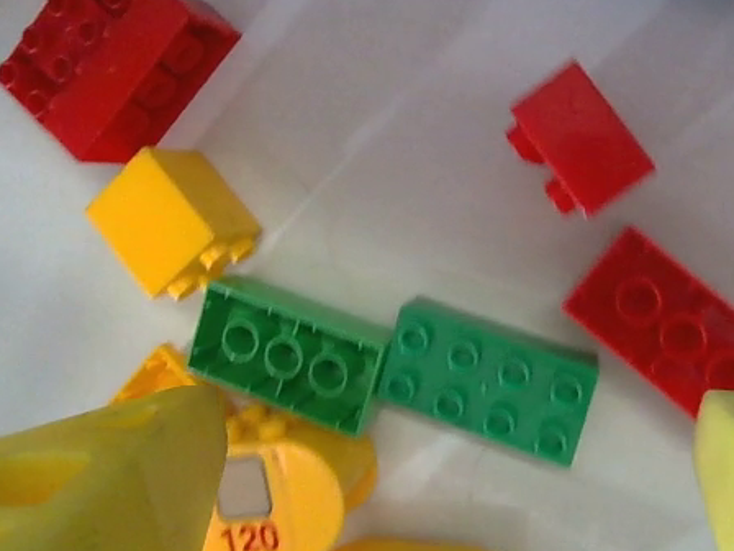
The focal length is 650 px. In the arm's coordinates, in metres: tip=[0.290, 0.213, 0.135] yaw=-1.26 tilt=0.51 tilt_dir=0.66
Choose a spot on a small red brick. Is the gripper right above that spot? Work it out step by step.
Small red brick: pixel (579, 136)
Spot straight below the gripper: (529, 296)
Error right in the picture ≈ 0.016 m
Error up in the picture ≈ 0.046 m
Picture right, in the arm's axes = (cos(yaw), sin(yaw)) = (cos(-1.26), sin(-1.26)) = (0.306, -0.952)
Picture up, in the arm's axes = (-sin(yaw), cos(yaw)) = (0.952, 0.306)
Move = error right × picture right + error up × picture up = 0.016 × (0.306, -0.952) + 0.046 × (0.952, 0.306) = (0.049, -0.001) m
Target = tip + move = (0.290, 0.213) + (0.049, -0.001) = (0.339, 0.212) m
Length of the move = √(0.049² + (-0.001)²) = 0.049 m
Lined up (within 0.02 m)? 0.049 ≥ 0.02, so no
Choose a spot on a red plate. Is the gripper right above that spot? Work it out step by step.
Red plate: pixel (687, 322)
Spot straight below the gripper: (529, 296)
Error right in the picture ≈ 0.046 m
Error up in the picture ≈ -0.003 m
Picture right, in the arm's axes = (cos(yaw), sin(yaw)) = (cos(-1.26), sin(-1.26)) = (0.306, -0.952)
Picture up, in the arm's axes = (-sin(yaw), cos(yaw)) = (0.952, 0.306)
Move = error right × picture right + error up × picture up = 0.046 × (0.306, -0.952) + (-0.003) × (0.952, 0.306) = (0.011, -0.045) m
Target = tip + move = (0.290, 0.213) + (0.011, -0.045) = (0.301, 0.168) m
Length of the move = √(0.011² + (-0.045)²) = 0.046 m
Lined up (within 0.02 m)? 0.046 ≥ 0.02, so no
